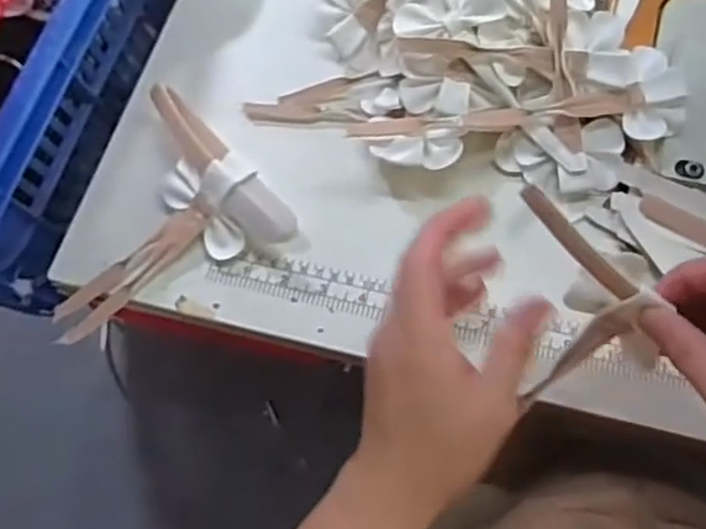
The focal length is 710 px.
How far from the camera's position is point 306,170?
471 mm

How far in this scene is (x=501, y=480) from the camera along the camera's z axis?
1.723ft

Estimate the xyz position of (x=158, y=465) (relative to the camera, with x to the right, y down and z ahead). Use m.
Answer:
(-0.295, 0.307, 1.170)

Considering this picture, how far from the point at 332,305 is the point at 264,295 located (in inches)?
1.73

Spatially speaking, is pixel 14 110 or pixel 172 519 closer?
pixel 14 110

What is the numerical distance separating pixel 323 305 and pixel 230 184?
9.4 cm

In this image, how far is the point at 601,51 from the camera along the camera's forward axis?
1.415ft

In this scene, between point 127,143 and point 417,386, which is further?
point 127,143

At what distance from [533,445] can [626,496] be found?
100 mm

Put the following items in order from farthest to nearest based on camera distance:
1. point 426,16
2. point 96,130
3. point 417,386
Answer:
1. point 96,130
2. point 426,16
3. point 417,386

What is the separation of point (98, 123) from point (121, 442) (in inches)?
30.03

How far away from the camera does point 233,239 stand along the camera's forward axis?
1.515 feet

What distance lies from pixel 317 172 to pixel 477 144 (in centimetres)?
10.7

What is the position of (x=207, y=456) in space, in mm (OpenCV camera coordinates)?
(-221, 296, 1169)

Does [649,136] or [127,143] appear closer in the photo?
[649,136]

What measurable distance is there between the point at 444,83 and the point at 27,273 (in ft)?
1.035

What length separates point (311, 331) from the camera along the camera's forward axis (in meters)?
0.447

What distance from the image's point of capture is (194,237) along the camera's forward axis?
0.463 m

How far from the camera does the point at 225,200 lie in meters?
0.449

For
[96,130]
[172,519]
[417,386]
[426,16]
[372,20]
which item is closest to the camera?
[417,386]

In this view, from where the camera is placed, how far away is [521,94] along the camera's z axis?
45.7 cm

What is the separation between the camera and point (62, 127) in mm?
521

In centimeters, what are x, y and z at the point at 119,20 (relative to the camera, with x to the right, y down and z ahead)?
(-17.4, -18.4, 54.2)
